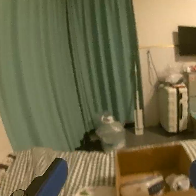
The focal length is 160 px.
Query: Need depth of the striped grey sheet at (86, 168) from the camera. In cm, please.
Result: 58.6
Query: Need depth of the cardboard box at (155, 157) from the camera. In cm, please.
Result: 47.9
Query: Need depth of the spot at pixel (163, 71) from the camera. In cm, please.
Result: 211.9
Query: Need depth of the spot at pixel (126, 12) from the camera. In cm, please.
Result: 206.3
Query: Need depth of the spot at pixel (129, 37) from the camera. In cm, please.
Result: 215.2
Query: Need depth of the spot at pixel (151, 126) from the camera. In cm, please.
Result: 230.4
